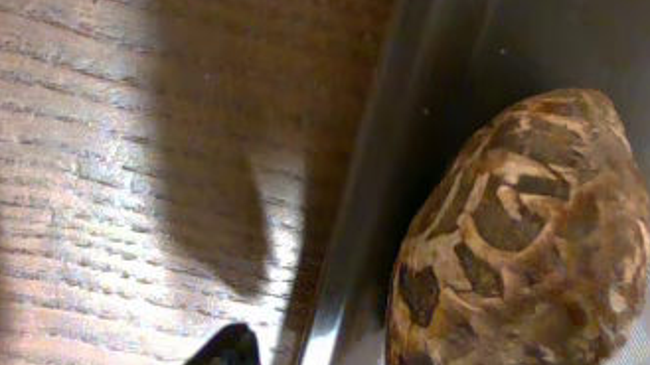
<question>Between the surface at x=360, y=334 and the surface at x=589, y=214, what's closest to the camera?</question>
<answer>The surface at x=589, y=214.</answer>
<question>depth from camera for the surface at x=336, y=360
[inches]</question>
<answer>Approx. 4.4 inches.</answer>
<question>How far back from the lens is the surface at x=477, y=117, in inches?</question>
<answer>Approx. 3.7 inches.</answer>
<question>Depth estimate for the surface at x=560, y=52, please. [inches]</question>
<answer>Approx. 3.5 inches.</answer>
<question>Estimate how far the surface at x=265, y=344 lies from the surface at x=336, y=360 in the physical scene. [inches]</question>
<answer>Approx. 0.5 inches.</answer>
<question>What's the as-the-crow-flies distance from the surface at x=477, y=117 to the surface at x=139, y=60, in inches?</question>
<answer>Approx. 2.0 inches.</answer>
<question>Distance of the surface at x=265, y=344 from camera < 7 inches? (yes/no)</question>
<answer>Yes.</answer>
